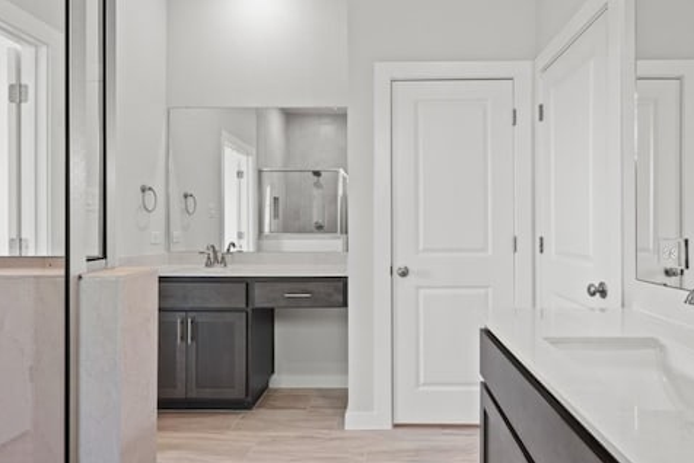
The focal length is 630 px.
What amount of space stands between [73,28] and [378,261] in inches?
90.5

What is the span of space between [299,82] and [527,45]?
1.60m

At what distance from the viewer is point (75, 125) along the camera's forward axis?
4.72 feet

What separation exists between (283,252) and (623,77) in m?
2.69

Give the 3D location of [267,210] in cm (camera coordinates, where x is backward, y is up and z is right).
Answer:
(-436, 14, -54)

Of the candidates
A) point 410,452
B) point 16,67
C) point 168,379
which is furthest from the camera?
point 168,379

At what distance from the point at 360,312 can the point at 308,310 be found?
937 mm

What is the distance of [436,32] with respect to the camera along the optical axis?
138 inches

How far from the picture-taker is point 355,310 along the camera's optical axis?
3.54 m

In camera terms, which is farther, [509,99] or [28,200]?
[509,99]

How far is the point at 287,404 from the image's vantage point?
401 cm

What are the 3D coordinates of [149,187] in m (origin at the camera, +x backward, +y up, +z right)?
(-4.18, 0.29, -1.27)

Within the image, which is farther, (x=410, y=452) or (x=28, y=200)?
(x=410, y=452)

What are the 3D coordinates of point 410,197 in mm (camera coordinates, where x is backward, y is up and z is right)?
(-3519, 191, 356)

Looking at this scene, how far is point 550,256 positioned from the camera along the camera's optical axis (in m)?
3.16

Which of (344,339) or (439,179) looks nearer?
(439,179)

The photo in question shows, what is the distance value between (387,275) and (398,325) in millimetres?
287

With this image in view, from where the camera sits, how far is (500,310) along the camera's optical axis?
2.02m

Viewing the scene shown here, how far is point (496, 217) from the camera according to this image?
137 inches

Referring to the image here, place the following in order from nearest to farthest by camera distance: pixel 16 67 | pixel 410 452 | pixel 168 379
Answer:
pixel 16 67 → pixel 410 452 → pixel 168 379

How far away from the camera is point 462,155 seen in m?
3.50

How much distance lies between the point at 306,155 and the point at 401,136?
100 cm

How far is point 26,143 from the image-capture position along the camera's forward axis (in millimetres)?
1201
